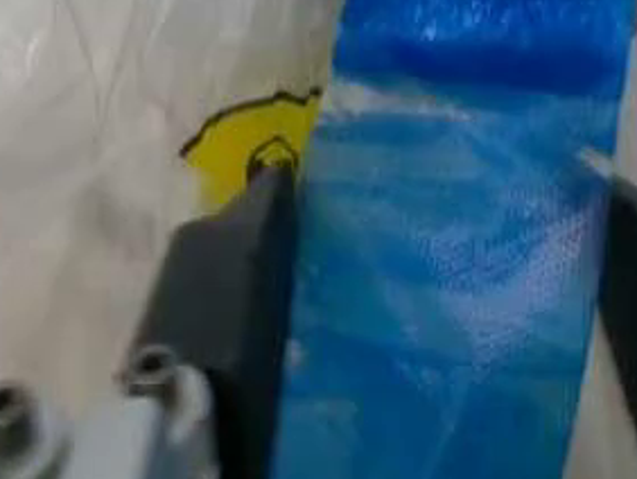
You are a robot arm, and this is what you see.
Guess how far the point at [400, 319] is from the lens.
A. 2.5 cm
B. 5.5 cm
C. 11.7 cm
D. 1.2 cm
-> C. 11.7 cm
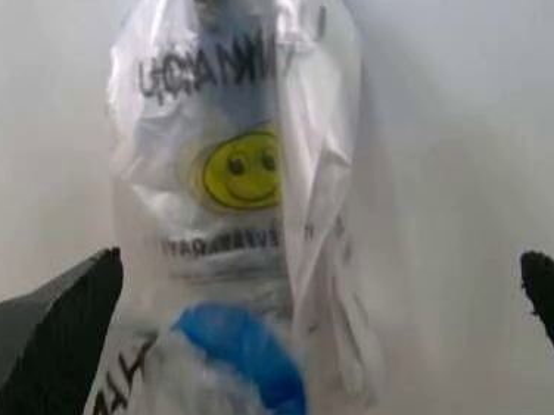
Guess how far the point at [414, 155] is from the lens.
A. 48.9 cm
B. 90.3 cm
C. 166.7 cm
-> A. 48.9 cm
